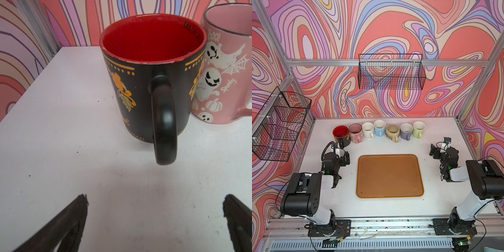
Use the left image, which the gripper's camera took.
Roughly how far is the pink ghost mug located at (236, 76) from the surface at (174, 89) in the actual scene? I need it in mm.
70 mm

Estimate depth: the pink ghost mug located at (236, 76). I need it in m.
0.12 m

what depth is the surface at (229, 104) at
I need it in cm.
15 cm

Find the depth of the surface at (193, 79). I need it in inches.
5 in

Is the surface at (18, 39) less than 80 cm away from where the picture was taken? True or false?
true

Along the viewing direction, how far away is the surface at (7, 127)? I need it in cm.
26 cm

